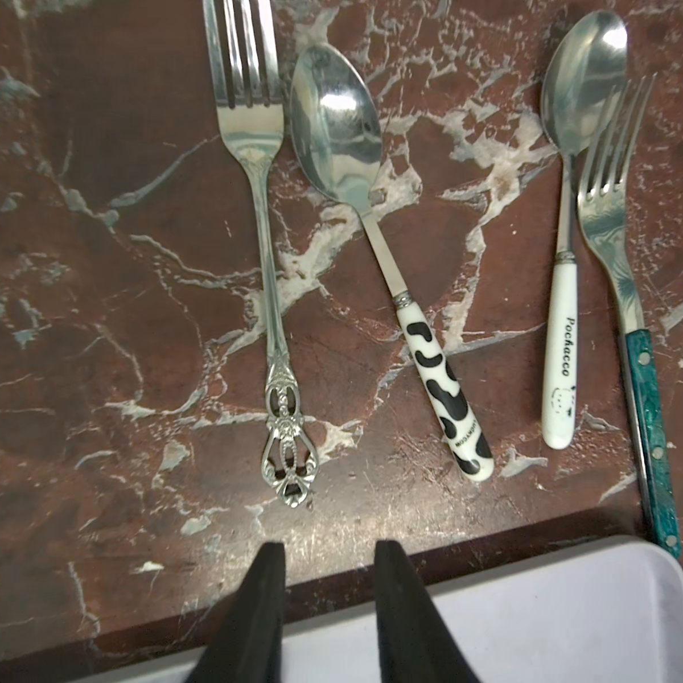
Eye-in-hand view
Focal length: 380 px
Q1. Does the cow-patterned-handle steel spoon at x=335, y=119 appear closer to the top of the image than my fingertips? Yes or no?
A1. Yes.

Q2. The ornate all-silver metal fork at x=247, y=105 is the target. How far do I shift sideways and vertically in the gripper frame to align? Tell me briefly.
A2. It's 3.3 cm to the left and 9.8 cm up.

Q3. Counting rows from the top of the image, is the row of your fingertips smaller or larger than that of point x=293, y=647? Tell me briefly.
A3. The row number is smaller for the fingertips.

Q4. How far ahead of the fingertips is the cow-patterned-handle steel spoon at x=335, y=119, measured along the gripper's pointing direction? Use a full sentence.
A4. In the pointing direction, the distance still to close between the jaws and the cow-patterned-handle steel spoon at x=335, y=119 is 10.3 cm.

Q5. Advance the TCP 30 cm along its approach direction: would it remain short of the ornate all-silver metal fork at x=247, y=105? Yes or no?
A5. No

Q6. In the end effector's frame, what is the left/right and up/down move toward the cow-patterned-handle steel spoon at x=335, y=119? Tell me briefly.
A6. Shift 0.2 cm to the right and 9.2 cm up.

